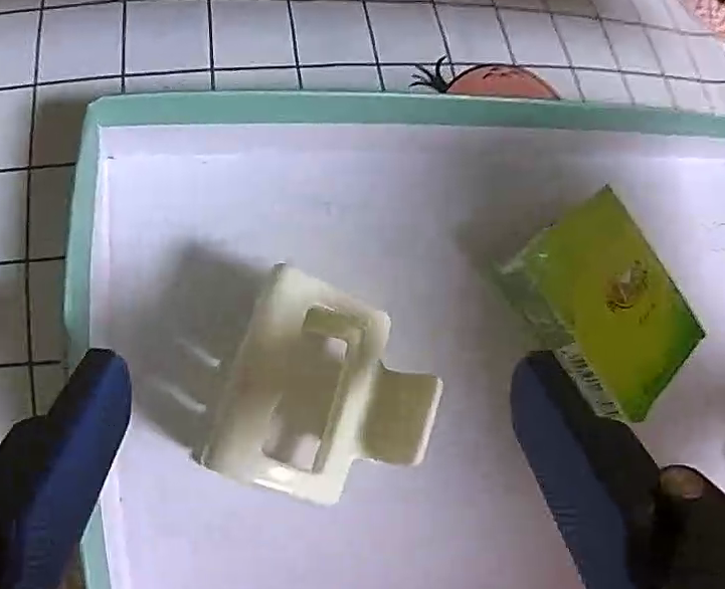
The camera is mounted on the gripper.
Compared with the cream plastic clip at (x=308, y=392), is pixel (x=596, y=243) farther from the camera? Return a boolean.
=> True
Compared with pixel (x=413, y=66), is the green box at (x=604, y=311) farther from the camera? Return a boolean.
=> False
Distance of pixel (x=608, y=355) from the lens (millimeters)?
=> 184 millimeters
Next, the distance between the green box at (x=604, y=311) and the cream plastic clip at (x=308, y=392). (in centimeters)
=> 9.6 centimeters
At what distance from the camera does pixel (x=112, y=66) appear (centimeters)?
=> 18.5 centimeters
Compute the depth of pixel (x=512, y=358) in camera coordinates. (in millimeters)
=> 198 millimeters
